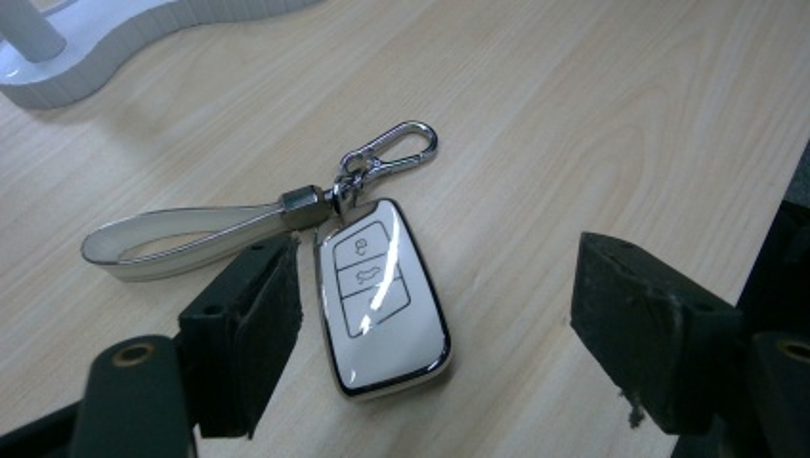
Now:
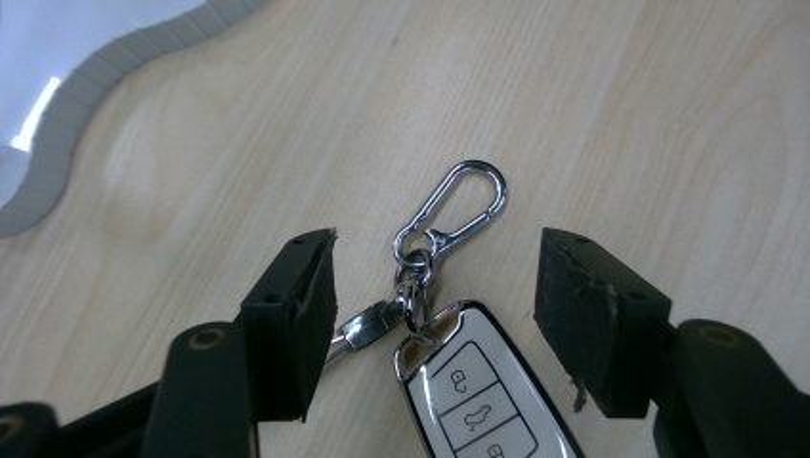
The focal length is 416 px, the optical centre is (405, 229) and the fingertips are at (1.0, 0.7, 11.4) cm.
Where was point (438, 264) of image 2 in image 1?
[370, 179]
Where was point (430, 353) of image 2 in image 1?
[345, 225]
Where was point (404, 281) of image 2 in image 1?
[341, 182]
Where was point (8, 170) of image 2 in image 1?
[65, 57]
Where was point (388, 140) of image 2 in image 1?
[361, 102]
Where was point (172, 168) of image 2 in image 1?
[192, 90]
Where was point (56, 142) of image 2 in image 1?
[111, 53]
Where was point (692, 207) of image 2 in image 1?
[572, 183]
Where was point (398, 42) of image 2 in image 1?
[386, 48]
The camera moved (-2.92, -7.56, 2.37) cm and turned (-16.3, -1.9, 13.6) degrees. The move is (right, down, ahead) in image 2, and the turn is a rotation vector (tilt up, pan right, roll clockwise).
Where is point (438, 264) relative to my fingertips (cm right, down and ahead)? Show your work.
Match in image 1: (370, 179)
Lens distortion: small
Without the rotation = (370, 179) rotated by (16.3, 1.9, -13.6) degrees = (355, 62)
Parallax in y = 62 - 264 = -202 px
Pixels from centre = 62 - 229 = -167 px
Depth = (focal length × move down - pixels from centre × move ahead) / parallax = (416 × (-7.56) - (-167) × 2.37) / (-202) = (-3144.96 - (-395.79)) / (-202) = -2749.17 / (-202) = 13.6 cm
Right of the camera = (x - centre x) × depth / focal length = (438 - 405) × 13.6 / 416 = 1.1 cm
Down from the camera = (y - centre y) × depth / focal length = (264 - 229) × 13.6 / 416 = 1.1 cm
Offset = (right, down, depth) - fingertips = (1.1, 1.1, 13.6) - (1.0, 0.7, 11.4) = (0.1, 0.4, 2.2) cm
Would closing now pinch that exact spot? no
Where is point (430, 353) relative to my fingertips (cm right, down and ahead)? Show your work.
Match in image 1: (345, 225)
Lens distortion: small
Without the rotation = (345, 225) rotated by (16.3, 1.9, -13.6) degrees = (343, 118)
Parallax in y = 118 - 353 = -235 px
Pixels from centre = 118 - 229 = -111 px
Depth = (focal length × move down - pixels from centre × move ahead) / parallax = (416 × (-7.56) - (-111) × 2.37) / (-235) = (-3144.96 - (-263.07)) / (-235) = -2881.89 / (-235) = 12.3 cm
Right of the camera = (x - centre x) × depth / focal length = (430 - 405) × 12.3 / 416 = 0.7 cm
Down from the camera = (y - centre y) × depth / focal length = (353 - 229) × 12.3 / 416 = 3.7 cm
Offset = (right, down, depth) - fingertips = (0.7, 3.7, 12.3) - (1.0, 0.7, 11.4) = (-0.3, 3.0, 0.9) cm
Would closing now pinch that exact spot? no
